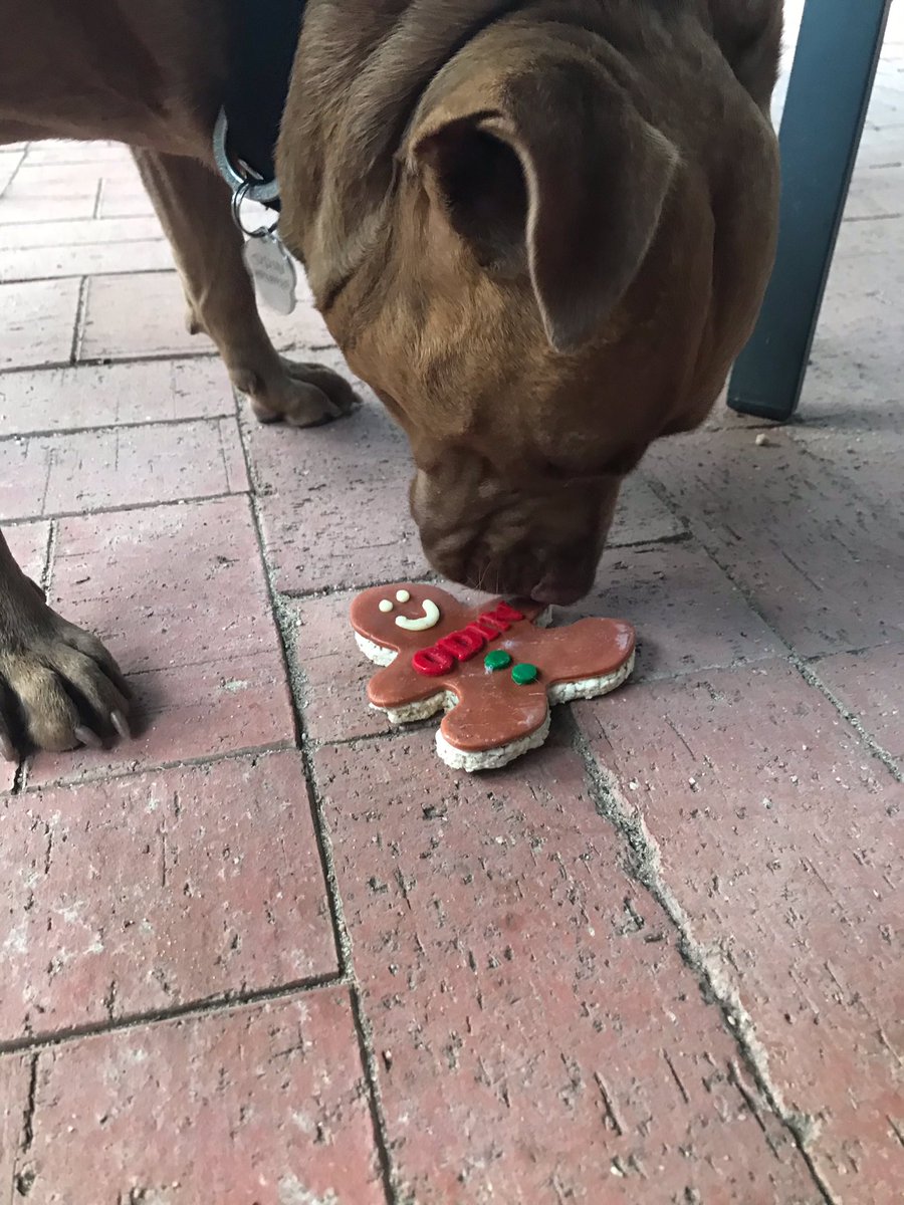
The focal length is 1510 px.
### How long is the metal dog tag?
around 3.9cm

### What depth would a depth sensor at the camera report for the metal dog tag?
around 69.2cm

